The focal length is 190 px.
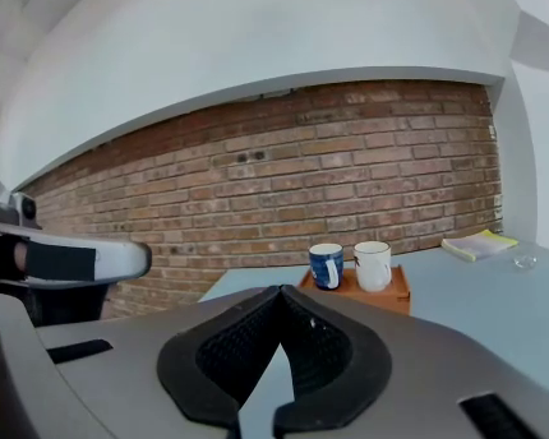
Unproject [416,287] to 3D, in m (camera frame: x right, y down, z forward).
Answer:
(0.374, 0.192, 0.439)

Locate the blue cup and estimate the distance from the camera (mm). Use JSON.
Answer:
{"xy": [326, 266], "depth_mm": 392}

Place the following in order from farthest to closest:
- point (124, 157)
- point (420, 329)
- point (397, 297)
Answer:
point (124, 157), point (397, 297), point (420, 329)

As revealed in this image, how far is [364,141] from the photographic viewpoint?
61.2 centimetres

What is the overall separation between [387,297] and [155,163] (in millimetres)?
970

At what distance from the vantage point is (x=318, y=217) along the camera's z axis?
691 millimetres

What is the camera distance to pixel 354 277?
44.2cm

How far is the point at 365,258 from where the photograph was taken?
0.356m

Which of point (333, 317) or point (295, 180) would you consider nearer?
point (333, 317)

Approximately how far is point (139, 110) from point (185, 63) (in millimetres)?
265

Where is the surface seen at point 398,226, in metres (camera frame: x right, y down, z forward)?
(0.458, 0.036, 0.643)

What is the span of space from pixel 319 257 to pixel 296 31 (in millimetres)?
696

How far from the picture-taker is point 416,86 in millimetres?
528

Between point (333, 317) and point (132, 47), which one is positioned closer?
point (333, 317)

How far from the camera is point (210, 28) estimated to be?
490 millimetres

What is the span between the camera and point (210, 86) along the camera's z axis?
539mm

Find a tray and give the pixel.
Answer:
(356, 295)

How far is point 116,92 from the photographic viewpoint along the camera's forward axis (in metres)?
0.605

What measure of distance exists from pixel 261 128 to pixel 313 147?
210mm
